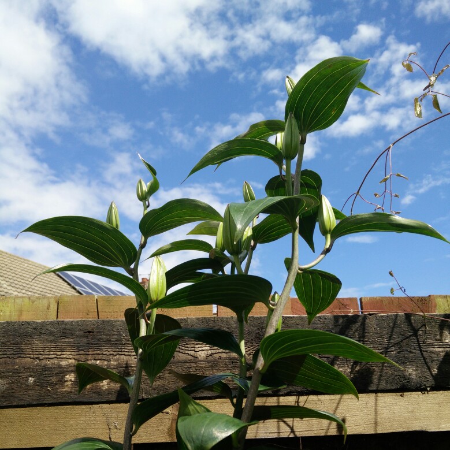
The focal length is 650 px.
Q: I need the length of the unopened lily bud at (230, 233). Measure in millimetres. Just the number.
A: 60
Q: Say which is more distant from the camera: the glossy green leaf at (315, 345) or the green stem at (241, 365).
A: green stem
